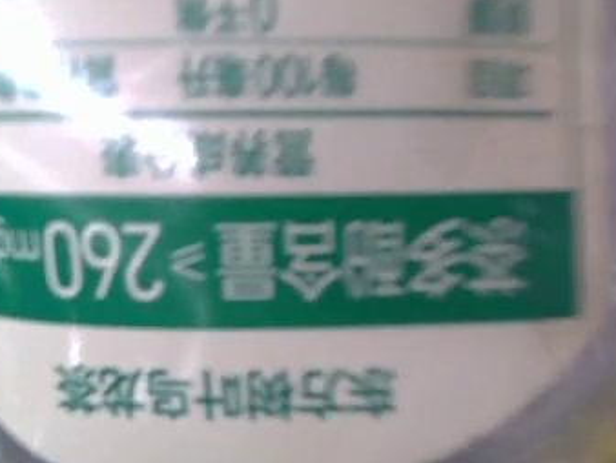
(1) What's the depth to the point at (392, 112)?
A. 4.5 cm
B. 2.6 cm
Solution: A
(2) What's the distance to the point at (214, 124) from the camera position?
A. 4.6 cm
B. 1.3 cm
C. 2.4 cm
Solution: A
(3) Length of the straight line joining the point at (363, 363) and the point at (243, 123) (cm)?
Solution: 1.7 cm
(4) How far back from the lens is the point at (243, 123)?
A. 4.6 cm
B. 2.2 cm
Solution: A
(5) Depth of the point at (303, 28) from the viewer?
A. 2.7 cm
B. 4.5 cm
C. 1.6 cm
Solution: B
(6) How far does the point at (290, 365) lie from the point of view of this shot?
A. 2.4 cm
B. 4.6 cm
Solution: B
